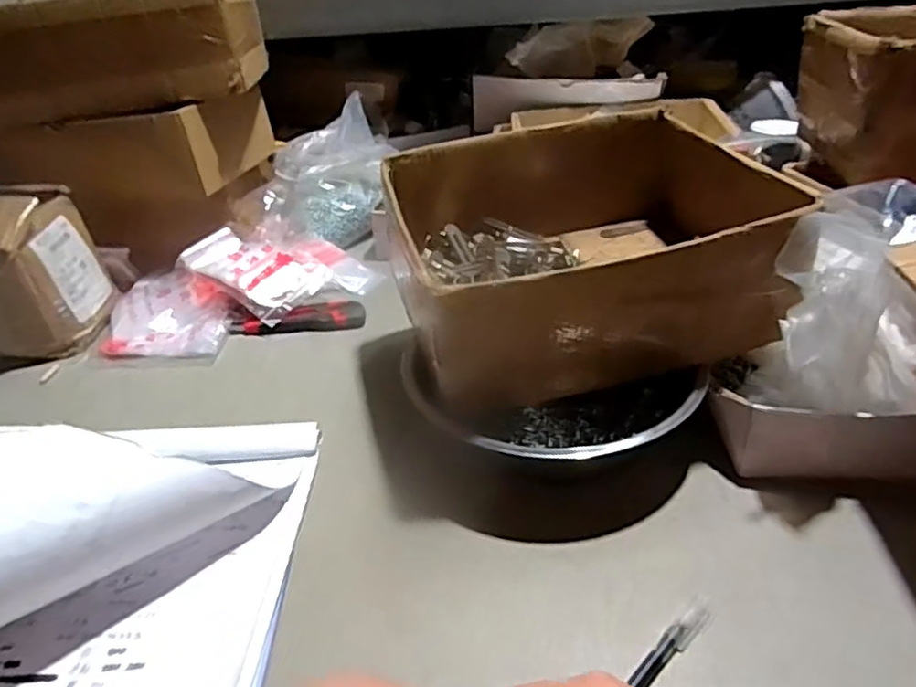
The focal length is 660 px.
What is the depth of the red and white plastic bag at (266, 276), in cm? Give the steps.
Opposite edges: (178, 259), (380, 280)
Physical size ≈ 25.4 cm
Size in pixels = sqrt((380 - 178)^2 + (280 - 259)^2) = 203 px
Depth = focal length * physical size / size in pixels = 660 * 25.4 / 203 = 82.6 cm
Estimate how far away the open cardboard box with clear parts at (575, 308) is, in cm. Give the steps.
Opposite edges: (396, 284), (819, 197)
Physical size ≈ 38.8 cm
Size in pixels = sqrt((819 - 396)^2 + (284 - 197)^2) = 432 px
Depth = focal length * physical size / size in pixels = 660 * 38.8 / 432 = 59.3 cm
